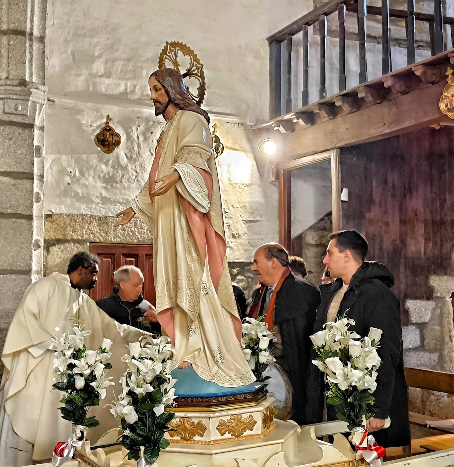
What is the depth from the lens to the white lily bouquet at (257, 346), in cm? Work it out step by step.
Opposite edges: (259, 317), (258, 382)
Physical size across the view ≈ 36.4 cm
Size in the image = √((259 − 258)² + (382 − 317)²) = 65 px
Focal length ≈ 610 px
Distance = focal length × physical size / size in the image = 610 × 36.4 / 65 = 341.6 cm
